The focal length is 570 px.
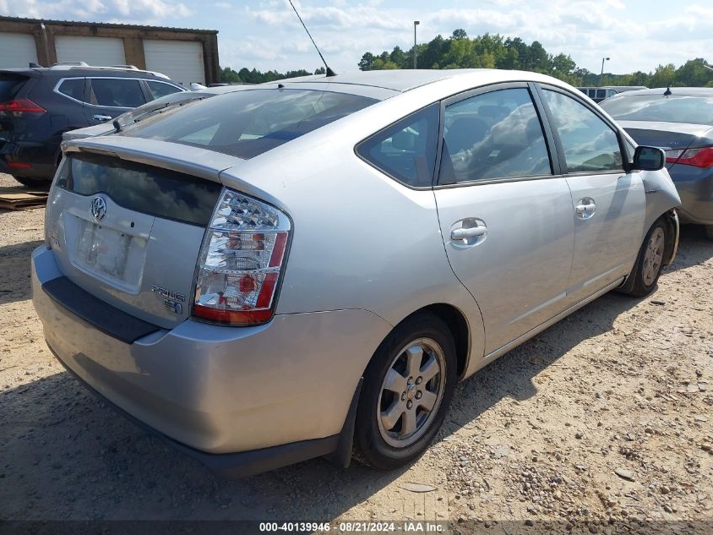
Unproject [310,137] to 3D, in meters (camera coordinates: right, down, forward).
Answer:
(-0.18, -0.50, 2.18)

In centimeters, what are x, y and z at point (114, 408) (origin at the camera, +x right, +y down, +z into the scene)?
(-96, 56, 225)

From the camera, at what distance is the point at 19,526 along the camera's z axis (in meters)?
2.20

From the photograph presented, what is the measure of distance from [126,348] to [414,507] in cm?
131

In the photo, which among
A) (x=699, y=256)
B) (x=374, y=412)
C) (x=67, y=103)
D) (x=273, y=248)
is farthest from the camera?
(x=67, y=103)

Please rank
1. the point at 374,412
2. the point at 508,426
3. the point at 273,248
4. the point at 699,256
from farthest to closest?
the point at 699,256 → the point at 508,426 → the point at 374,412 → the point at 273,248

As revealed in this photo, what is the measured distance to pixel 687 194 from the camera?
573 cm

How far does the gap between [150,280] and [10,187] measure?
8.86 m

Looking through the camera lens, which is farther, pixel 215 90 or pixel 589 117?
pixel 215 90

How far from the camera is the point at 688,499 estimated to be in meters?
2.40

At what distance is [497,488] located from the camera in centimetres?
244

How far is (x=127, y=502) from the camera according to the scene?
92.2 inches

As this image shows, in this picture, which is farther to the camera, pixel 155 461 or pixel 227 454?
pixel 155 461

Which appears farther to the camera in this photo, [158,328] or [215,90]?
[215,90]

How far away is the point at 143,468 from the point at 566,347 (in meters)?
2.68

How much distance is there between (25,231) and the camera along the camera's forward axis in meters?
6.43

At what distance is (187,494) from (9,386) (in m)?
1.46

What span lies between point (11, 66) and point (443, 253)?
28.6 metres

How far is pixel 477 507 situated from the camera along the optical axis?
2.34m

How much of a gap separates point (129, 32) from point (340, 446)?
98.6 feet

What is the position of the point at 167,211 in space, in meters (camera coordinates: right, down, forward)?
(-0.67, -0.20, 2.00)

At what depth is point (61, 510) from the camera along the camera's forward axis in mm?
2288

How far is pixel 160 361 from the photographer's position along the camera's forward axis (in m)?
1.90
